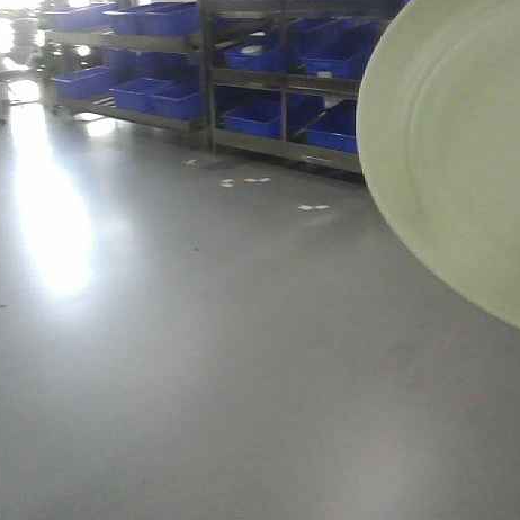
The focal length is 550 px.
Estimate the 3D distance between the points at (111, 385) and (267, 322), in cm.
53.6
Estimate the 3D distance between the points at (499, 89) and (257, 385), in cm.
135.3
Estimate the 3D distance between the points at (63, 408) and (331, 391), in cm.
71.2
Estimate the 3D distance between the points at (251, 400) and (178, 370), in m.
0.26
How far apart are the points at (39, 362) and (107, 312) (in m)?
0.29
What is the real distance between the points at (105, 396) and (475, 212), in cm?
144.1
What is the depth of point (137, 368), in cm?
162.2
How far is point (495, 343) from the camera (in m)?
1.68
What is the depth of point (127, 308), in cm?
190.9
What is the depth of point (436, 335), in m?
1.72
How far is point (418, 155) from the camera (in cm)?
26.1
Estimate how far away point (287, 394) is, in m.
1.50
